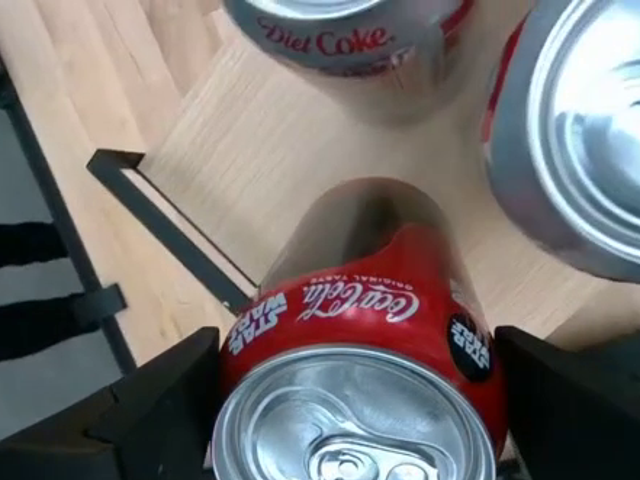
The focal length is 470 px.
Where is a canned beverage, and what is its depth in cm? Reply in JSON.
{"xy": [359, 437], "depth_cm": 8.4}
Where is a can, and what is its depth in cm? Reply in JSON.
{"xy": [382, 51], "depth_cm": 9.7}
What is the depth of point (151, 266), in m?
0.418
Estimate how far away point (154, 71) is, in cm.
38.3
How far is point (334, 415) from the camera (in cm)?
8.3
